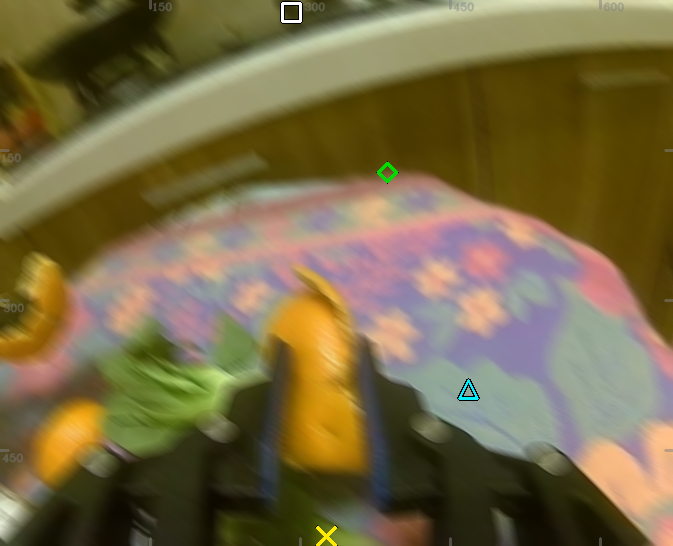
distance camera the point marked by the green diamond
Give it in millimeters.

I'd estimate 407 mm.

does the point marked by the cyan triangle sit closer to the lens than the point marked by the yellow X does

No

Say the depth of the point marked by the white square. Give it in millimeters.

Roughly 528 mm.

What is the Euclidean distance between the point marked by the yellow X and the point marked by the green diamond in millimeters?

approx 354 mm

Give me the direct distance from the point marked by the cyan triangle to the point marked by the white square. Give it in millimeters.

It's about 605 mm.

